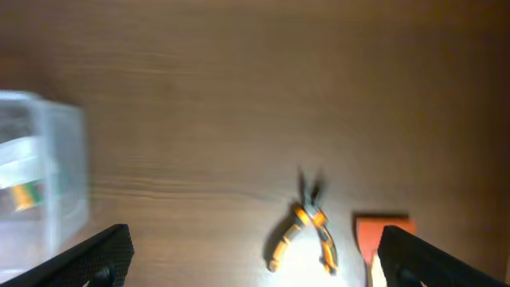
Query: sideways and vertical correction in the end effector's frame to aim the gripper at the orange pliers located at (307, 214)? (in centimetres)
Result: 8.0 to the right, then 18.6 down
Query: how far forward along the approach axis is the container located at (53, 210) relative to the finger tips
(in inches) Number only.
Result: 5.6
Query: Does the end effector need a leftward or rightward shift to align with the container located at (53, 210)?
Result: left
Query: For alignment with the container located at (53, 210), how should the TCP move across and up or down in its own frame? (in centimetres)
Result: 21.0 to the left, then 10.5 down
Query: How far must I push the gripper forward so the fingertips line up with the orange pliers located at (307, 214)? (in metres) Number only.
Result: 0.234
